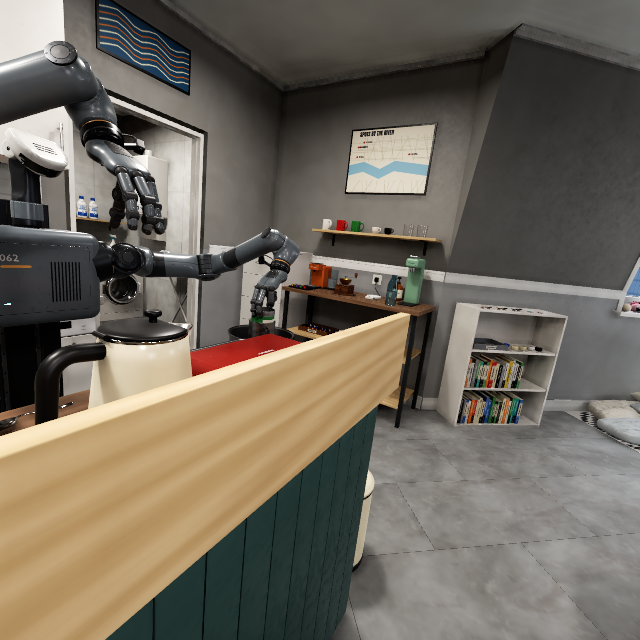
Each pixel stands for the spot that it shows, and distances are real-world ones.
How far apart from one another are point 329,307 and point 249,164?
1.508 metres

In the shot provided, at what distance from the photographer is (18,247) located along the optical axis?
32.25 inches

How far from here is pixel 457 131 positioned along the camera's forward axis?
8.341ft

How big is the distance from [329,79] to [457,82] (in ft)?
3.646

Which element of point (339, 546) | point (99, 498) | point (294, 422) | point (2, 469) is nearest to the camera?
point (2, 469)

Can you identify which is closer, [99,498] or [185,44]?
[99,498]

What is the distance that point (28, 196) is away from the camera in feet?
2.807

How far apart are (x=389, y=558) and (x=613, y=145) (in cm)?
316.8

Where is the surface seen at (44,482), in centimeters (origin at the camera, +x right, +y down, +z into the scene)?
(-20.5, 12.1, 25.4)

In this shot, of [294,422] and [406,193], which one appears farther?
[406,193]

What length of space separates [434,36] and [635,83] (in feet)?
4.788

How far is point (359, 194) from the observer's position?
3008 mm

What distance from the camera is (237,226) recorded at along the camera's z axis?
10.331 feet

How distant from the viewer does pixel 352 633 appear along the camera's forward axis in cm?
115.6

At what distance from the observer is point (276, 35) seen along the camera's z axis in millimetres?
2470

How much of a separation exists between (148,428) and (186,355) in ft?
0.650

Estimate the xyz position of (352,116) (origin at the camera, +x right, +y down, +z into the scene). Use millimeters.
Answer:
(282, -1764, 2956)

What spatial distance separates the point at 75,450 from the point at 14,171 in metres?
0.935

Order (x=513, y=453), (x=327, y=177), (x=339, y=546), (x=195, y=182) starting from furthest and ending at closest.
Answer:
(x=327, y=177), (x=195, y=182), (x=513, y=453), (x=339, y=546)

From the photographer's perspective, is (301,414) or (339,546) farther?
(339,546)

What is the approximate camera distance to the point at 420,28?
2222 millimetres

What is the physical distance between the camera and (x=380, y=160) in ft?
9.379

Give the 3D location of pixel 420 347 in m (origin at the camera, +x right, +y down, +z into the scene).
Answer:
(0.850, 0.233, 2.884)
